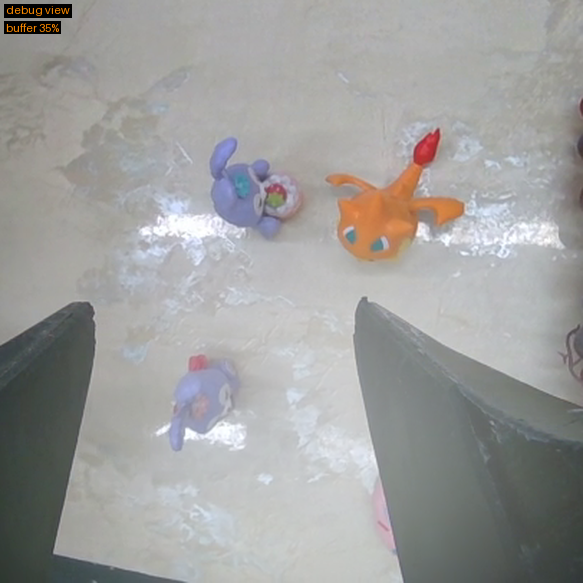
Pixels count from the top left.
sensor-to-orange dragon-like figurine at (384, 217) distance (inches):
11.0
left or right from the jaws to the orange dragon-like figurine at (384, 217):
right
